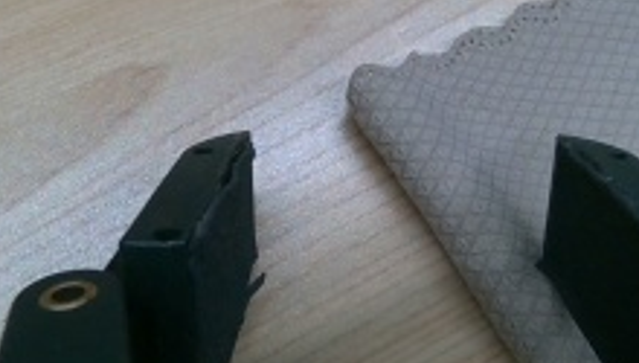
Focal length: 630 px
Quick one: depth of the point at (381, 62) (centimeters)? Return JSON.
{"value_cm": 12.3}
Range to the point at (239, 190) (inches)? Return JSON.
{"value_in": 3.4}
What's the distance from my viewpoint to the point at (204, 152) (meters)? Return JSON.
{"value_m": 0.089}
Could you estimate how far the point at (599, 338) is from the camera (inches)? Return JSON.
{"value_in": 3.1}
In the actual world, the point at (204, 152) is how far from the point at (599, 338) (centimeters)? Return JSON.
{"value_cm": 5.7}
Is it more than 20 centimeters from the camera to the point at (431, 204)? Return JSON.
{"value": false}
